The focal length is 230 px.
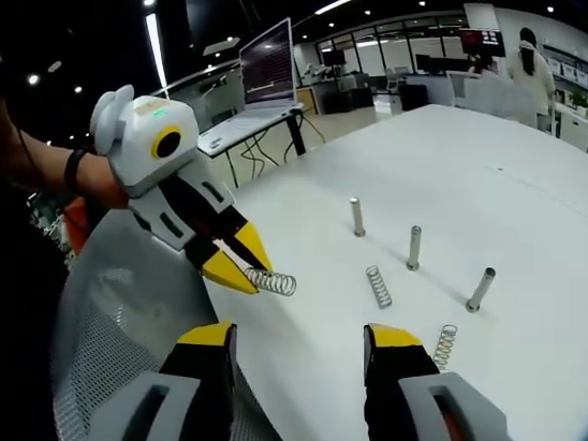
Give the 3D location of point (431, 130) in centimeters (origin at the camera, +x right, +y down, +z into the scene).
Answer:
(43.6, -29.1, 58.6)

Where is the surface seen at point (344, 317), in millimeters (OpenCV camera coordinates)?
(54, 101, 219)

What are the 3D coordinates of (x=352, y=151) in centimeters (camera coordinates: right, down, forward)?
(15.5, -18.4, 57.3)

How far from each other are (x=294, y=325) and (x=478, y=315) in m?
0.201

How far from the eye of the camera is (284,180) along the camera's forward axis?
1.754 feet

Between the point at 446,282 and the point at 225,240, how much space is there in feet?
0.783

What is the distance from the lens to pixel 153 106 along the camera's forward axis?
4.95 inches

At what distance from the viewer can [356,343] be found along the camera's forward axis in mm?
191

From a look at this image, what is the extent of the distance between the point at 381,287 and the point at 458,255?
0.114 meters

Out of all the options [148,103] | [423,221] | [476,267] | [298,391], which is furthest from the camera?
[423,221]

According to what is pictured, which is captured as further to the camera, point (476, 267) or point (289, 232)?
point (289, 232)

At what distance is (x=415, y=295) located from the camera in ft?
0.692

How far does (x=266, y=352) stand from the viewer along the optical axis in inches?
8.24

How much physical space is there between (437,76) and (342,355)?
4.815 metres

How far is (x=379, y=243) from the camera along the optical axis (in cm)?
29.0

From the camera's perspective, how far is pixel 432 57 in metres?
3.620

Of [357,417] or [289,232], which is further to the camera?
[289,232]

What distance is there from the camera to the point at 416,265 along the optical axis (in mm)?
236

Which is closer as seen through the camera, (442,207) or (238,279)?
(238,279)

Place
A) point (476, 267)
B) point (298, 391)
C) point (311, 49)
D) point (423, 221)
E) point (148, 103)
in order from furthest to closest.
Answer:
point (311, 49), point (423, 221), point (476, 267), point (298, 391), point (148, 103)

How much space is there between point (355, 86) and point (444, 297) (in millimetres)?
5518

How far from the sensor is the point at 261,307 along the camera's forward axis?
0.261m

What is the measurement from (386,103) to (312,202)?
5.166 metres
